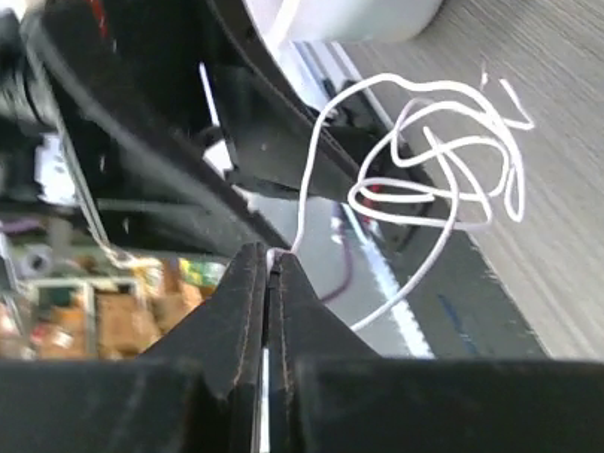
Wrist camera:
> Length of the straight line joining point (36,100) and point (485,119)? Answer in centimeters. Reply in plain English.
~31.3 cm
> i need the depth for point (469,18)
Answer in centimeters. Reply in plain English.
I'd say 45.2 cm.
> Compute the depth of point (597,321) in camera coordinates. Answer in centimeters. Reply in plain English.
I'd estimate 35.4 cm.
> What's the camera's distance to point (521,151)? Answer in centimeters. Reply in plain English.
It's 40.6 cm away.
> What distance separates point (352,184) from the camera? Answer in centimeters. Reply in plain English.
The camera is 23.8 cm from point (352,184).
